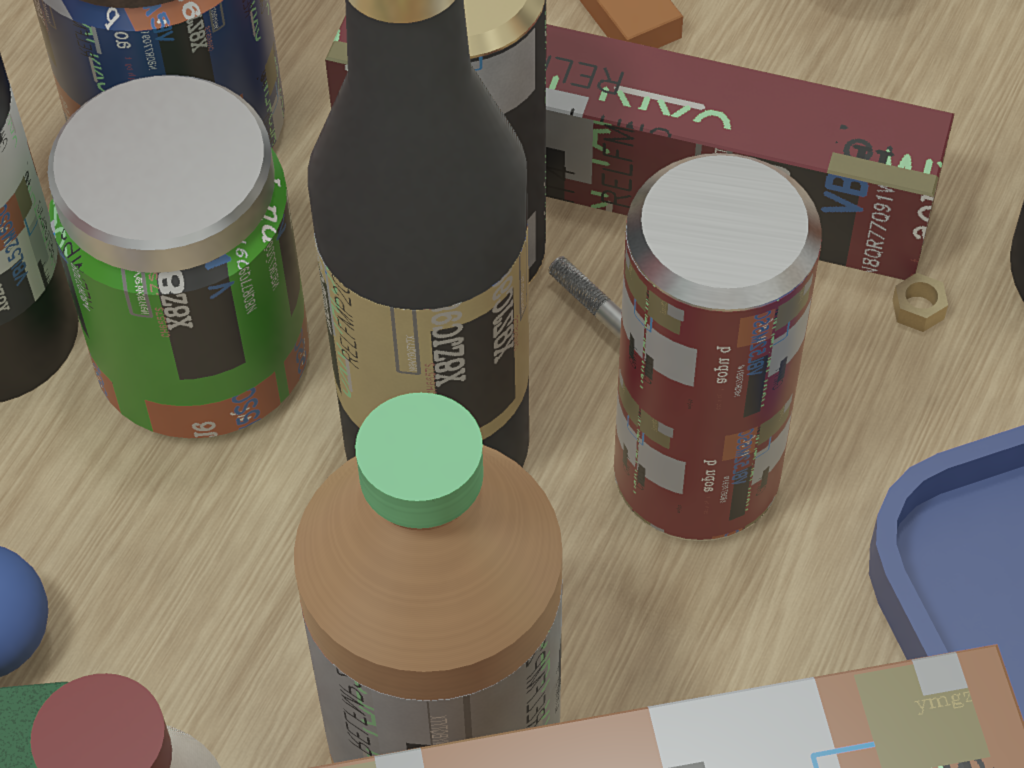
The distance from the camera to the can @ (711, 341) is 61.2 centimetres.
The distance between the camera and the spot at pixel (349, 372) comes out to 66.3 centimetres.
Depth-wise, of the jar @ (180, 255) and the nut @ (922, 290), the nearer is the jar.
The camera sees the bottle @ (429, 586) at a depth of 54.8 centimetres.
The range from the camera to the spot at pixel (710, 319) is 60.4 centimetres.
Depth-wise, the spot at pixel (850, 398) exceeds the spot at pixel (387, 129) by 16.2 centimetres.
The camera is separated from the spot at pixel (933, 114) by 74.0 centimetres.
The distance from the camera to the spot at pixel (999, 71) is 81.3 centimetres.
